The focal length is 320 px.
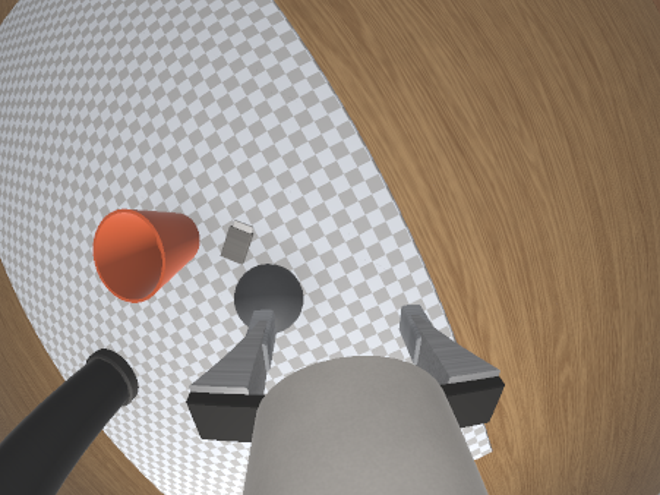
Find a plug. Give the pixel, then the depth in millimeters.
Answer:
(237, 242), 309 millimeters

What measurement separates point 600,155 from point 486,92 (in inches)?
21.89

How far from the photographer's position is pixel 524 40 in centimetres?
82.7

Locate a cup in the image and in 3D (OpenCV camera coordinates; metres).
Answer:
(139, 252), at (-0.196, 0.002, 0.287)

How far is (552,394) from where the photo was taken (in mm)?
1074

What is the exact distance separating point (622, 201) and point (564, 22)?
29.88 inches

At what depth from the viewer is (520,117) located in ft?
2.906

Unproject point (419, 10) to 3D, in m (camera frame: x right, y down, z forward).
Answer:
(0.302, -0.799, 0.832)

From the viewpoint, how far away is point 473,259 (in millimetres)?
980

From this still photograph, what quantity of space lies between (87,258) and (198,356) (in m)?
0.199

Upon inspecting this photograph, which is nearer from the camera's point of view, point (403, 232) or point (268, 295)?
point (268, 295)

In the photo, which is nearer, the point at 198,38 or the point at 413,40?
the point at 198,38

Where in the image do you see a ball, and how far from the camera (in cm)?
[270, 295], 26.2 cm

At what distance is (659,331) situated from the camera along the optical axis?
100.7 centimetres

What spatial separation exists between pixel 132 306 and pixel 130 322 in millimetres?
24

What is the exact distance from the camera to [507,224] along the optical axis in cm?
95.4

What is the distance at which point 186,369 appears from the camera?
0.350 m

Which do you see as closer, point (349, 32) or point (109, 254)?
point (109, 254)

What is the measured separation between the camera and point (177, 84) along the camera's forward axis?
28.8cm

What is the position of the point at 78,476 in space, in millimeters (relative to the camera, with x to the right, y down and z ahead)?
(-1861, 1640, 1340)
